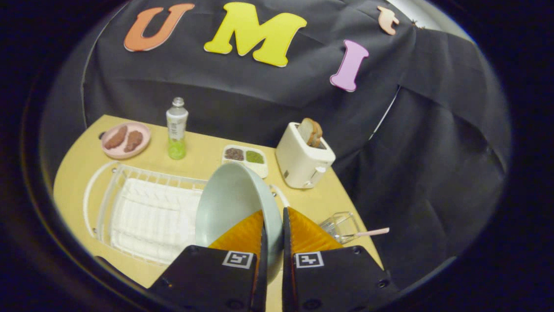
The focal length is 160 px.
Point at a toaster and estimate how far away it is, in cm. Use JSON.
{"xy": [304, 158], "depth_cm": 47.5}
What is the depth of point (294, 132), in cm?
54.0
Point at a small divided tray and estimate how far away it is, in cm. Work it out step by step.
Location: (245, 156)
Opposite edges: (223, 150), (267, 166)
Apparent span = √((267 − 223)² + (166 − 150)²) = 47 px
Actual span ≈ 18.1 cm
Distance = focal length × actual span ÷ apparent span = 160 × 18.1 ÷ 47 = 61.6 cm
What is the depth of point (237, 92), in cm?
61.6
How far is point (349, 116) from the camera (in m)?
0.819
